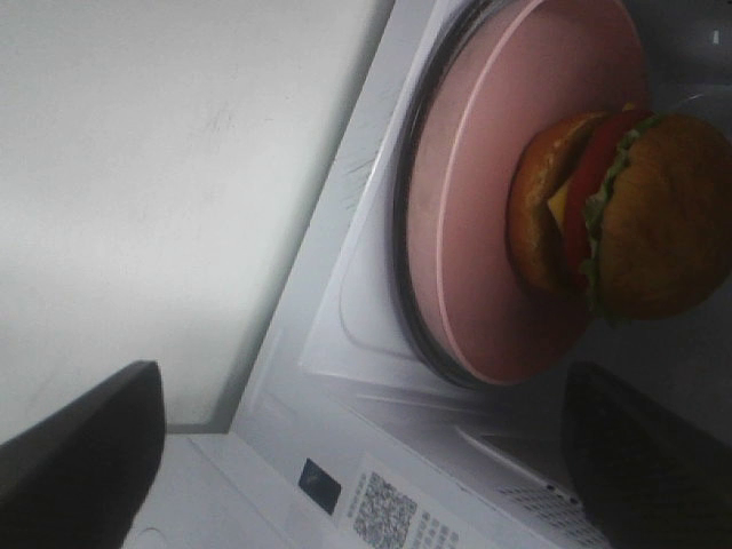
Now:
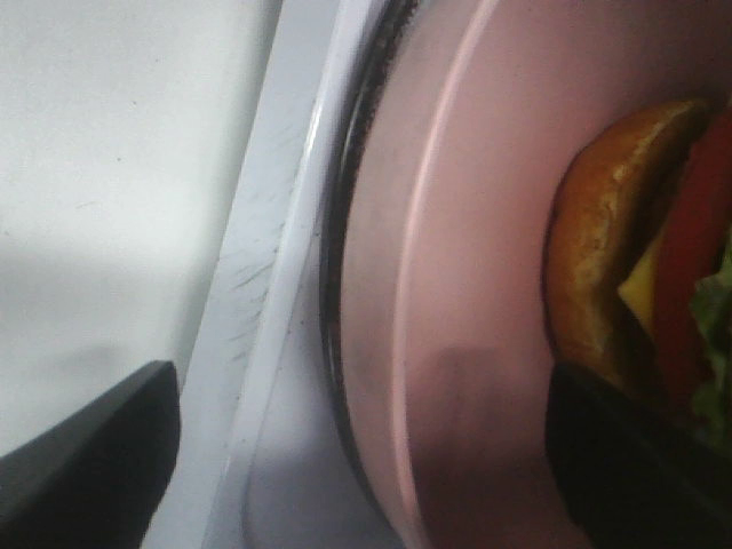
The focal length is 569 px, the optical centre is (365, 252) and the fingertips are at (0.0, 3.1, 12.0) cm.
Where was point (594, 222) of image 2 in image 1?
[539, 169]
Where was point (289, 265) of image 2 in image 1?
[383, 160]
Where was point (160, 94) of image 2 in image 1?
[313, 63]
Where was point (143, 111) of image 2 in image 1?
[303, 72]
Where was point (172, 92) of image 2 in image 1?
[319, 60]
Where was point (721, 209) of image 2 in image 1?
[604, 162]
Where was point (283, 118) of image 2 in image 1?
[383, 86]
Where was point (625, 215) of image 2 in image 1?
[557, 167]
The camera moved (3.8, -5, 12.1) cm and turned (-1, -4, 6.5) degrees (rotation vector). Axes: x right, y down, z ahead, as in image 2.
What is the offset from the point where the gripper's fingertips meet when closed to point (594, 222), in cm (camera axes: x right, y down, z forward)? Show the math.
Same point in image 1: (539, 169)
Lens distortion: small
With the camera's turn undone = (539, 169) rotated by (1, 4, -6.5) degrees = (572, 135)
Disparity in y = 135 - 222 = -87 px
Pixels from centre = 135 - 252 = -117 px
Depth = (focal length * move down - pixels from centre * move ahead) / disparity = (569 * (-5) - (-117) * 12.1) / (-87) = (-2845 - (-1415.7)) / (-87) = -1429.3 / (-87) = 16.4 cm
Right of the camera = (x - centre x) * depth / focal length = (594 - 365) * 16.4 / 569 = 6.6 cm
Down from the camera = (y - centre y) * depth / focal length = (222 - 252) * 16.4 / 569 = -0.9 cm
Offset = (right, down, depth) - fingertips = (6.6, -0.9, 16.4) - (0.0, 3.1, 12.0) = (6.6, -4.0, 4.4) cm
Between the fingers? no
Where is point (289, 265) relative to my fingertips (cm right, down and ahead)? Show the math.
Same point in image 1: (383, 160)
Lens distortion: small
With the camera's turn undone = (383, 160) rotated by (1, 4, -6.5) degrees = (412, 146)
Disparity in x = 412 - 289 = 123 px
Pixels from centre = 412 - 365 = 47 px
Depth = (focal length * move right - pixels from centre * move ahead) / disparity = (569 * 3.8 - 47 * 12.1) / 123 = (2162.2 - 568.7) / 123 = 1593.5 / 123 = 13.0 cm
Right of the camera = (x - centre x) * depth / focal length = (289 - 365) * 13.0 / 569 = -1.7 cm
Down from the camera = (y - centre y) * depth / focal length = (265 - 252) * 13.0 / 569 = 0.3 cm
Offset = (right, down, depth) - fingertips = (-1.7, 0.3, 13.0) - (0.0, 3.1, 12.0) = (-1.7, -2.8, 1.0) cm
Between the fingers? no
